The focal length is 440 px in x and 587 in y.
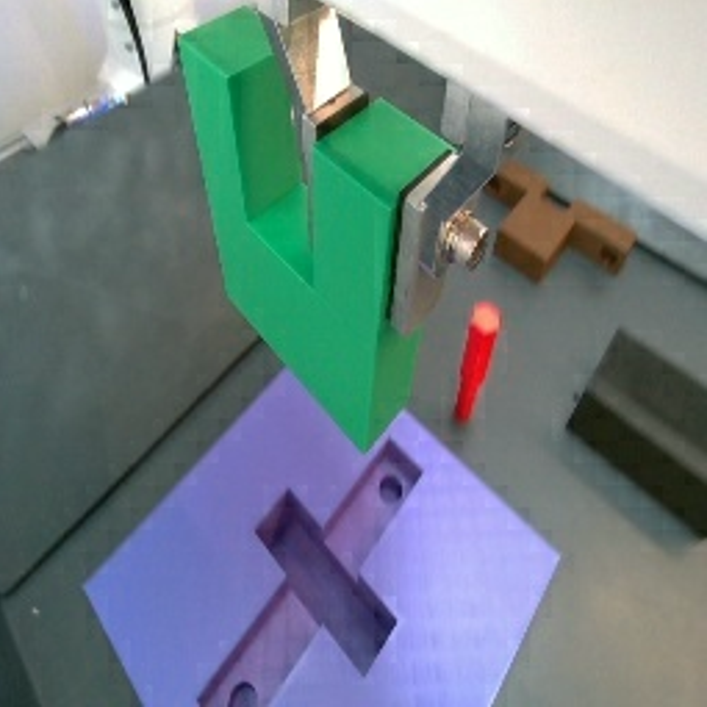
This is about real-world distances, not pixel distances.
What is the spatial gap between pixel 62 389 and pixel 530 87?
396 millimetres

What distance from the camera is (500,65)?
0.071 m

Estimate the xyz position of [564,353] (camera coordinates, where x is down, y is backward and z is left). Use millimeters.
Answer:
(0, -448, -216)

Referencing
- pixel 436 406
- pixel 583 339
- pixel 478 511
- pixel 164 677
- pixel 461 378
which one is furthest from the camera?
pixel 583 339

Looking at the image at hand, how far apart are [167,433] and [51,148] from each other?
206 millimetres

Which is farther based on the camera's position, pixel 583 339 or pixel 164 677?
pixel 583 339

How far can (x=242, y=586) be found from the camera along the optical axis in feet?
0.944

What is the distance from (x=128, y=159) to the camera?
382mm

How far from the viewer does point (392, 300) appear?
14.6 centimetres

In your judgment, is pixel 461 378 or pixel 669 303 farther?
pixel 669 303

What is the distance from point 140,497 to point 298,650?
18.1cm

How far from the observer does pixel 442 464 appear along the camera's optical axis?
33.0 centimetres

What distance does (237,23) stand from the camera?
0.554 feet

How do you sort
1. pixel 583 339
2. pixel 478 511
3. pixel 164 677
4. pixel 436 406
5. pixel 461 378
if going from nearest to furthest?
pixel 164 677 < pixel 478 511 < pixel 461 378 < pixel 436 406 < pixel 583 339

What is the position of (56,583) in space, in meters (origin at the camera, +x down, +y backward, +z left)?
(0.139, -0.340, 0.238)

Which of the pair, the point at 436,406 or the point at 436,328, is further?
the point at 436,328

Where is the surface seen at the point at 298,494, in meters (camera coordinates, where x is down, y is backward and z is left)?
(0.078, -0.318, 0.041)

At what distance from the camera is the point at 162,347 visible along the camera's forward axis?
39.6cm

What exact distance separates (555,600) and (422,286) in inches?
11.21

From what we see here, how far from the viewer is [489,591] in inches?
11.25

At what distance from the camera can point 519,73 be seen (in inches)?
2.74

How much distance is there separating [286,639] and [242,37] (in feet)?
0.881

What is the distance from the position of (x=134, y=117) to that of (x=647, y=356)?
1.629ft
